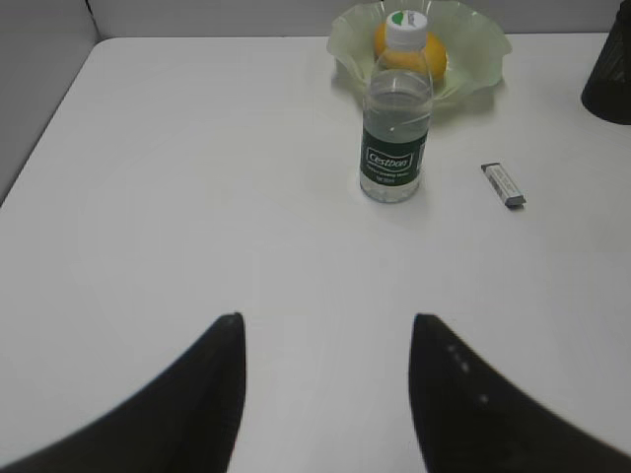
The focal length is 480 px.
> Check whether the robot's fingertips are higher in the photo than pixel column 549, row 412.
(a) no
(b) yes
b
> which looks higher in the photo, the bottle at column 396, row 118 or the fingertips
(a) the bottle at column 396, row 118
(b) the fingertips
a
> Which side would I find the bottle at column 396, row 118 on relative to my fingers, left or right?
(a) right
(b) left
a
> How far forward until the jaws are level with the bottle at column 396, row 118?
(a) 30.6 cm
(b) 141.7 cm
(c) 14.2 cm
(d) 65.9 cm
a
